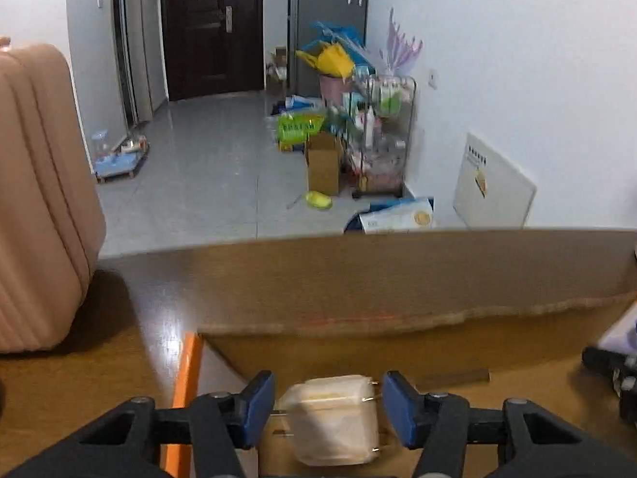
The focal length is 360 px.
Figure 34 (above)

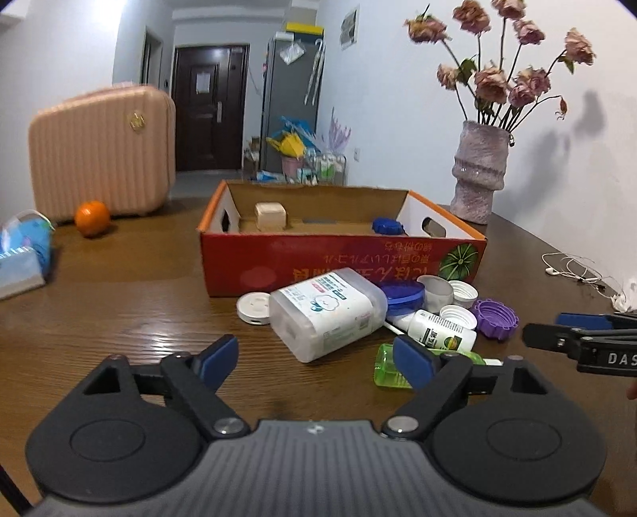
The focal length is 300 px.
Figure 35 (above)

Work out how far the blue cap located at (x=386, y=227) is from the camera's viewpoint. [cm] About 48.4 centimetres.
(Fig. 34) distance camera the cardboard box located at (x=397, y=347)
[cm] Roughly 20.7 centimetres.
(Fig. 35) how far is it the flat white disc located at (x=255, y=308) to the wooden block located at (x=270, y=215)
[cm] I'd say 21.3 centimetres.
